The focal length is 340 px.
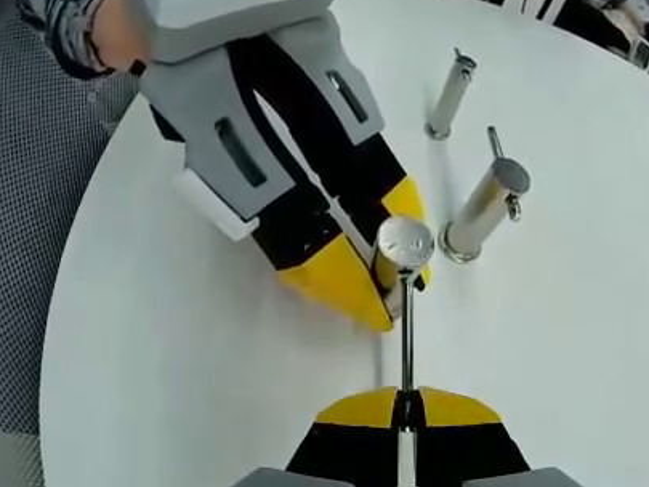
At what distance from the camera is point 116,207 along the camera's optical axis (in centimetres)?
18.6

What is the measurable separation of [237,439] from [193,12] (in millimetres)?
160

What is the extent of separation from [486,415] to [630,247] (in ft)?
0.725

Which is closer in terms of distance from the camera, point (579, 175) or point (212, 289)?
point (212, 289)

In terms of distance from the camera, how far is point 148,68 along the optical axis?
0.089 m

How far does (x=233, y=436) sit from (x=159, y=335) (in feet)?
0.197

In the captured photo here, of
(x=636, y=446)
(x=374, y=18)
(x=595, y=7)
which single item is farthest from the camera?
(x=595, y=7)

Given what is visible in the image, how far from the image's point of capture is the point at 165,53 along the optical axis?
0.084 meters

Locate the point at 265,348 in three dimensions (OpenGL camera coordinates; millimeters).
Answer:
(-29, -48, -152)

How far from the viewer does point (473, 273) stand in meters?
0.171

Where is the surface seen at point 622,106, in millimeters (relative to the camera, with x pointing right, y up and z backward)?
(374, 182, -282)

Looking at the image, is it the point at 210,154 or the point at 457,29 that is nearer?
the point at 210,154

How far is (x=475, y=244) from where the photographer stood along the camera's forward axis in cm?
16.1

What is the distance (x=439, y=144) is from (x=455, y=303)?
0.113 metres

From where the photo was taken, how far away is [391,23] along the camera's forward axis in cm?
30.3

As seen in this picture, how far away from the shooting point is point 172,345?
15.0cm

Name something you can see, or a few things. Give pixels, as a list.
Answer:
- thin cotter pin [409, 330]

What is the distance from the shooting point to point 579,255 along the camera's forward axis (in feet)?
0.583
